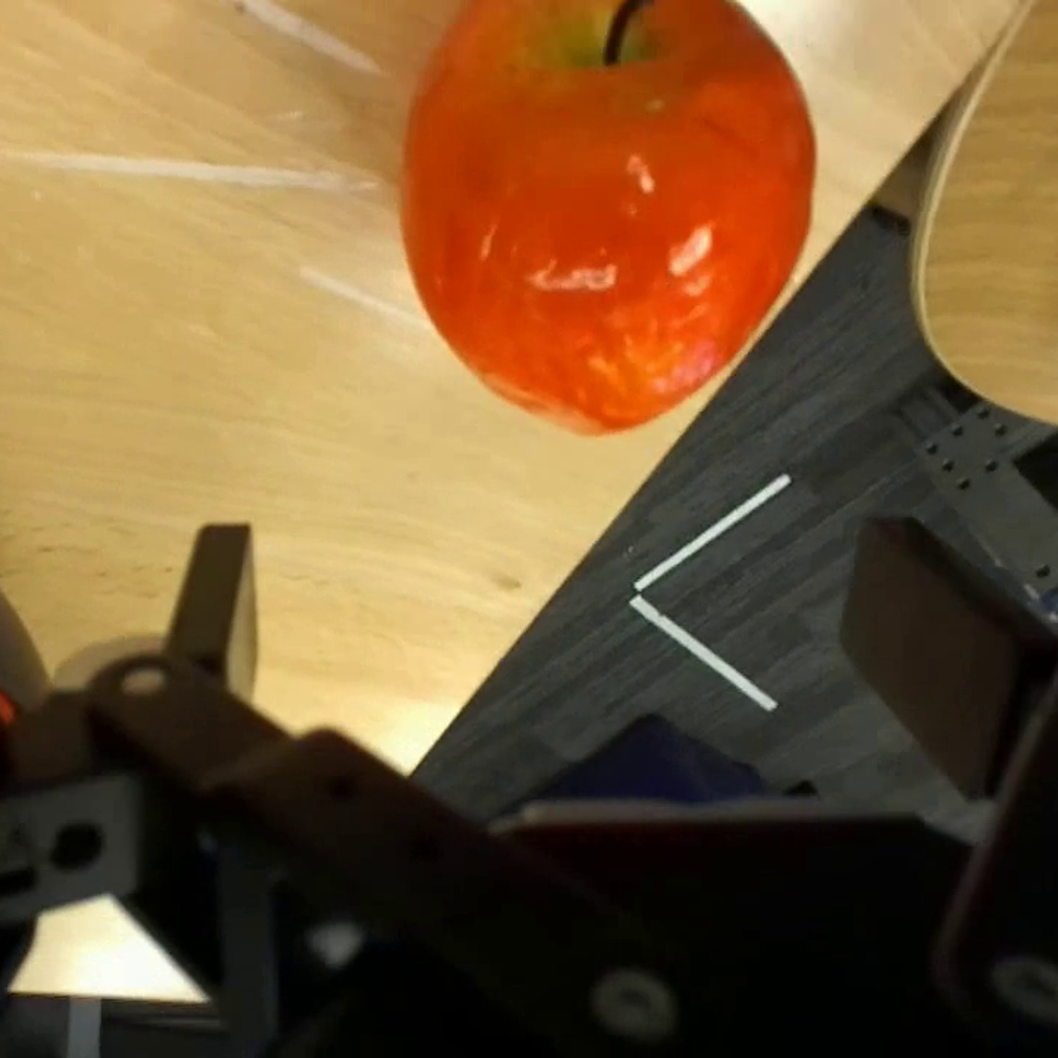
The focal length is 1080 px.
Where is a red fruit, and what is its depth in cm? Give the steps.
Position in the image: (612, 222)
Edges: (401, 217), (810, 217)
Span in the image = 810 − 401 = 409 px
Physical span ≈ 6.7 cm
Depth = focal length × physical span / span in the image = 1080 × 6.7 / 409 = 17.7 cm
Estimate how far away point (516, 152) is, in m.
0.168
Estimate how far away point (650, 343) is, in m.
0.172
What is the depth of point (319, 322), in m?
0.247
